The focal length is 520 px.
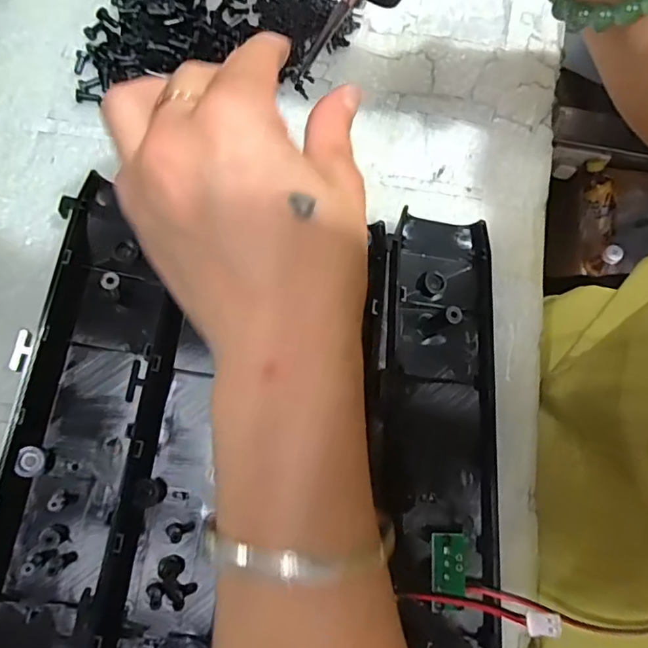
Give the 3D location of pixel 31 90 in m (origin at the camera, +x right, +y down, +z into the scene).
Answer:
(-0.164, -0.131, 0.293)

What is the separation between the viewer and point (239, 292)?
0.498 ft

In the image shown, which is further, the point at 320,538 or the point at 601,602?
the point at 601,602

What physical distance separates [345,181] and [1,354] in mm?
194

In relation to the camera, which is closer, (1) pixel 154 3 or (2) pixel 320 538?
(2) pixel 320 538

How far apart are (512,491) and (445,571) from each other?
2.15 inches

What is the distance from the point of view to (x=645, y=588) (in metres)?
0.21

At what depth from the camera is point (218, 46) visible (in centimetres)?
29.8

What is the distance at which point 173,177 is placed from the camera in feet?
0.51

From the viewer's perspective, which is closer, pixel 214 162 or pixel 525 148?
pixel 214 162

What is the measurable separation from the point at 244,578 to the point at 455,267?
0.613ft

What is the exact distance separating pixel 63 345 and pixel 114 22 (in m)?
0.19

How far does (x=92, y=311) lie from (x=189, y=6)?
189 millimetres

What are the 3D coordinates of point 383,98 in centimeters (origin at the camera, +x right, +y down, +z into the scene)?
(3.5, -13.2, 30.0)

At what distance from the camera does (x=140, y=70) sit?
290mm

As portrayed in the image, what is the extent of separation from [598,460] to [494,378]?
0.207 feet

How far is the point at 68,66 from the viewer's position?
29.6 centimetres

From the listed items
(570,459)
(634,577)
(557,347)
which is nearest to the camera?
(634,577)

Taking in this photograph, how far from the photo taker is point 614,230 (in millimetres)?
1064

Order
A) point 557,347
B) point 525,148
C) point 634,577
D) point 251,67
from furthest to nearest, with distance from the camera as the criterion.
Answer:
point 557,347 → point 525,148 → point 634,577 → point 251,67

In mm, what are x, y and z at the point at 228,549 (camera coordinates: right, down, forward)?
(-26, 61, 143)

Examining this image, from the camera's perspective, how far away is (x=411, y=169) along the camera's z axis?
0.952ft

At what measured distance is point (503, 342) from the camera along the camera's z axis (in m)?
0.27
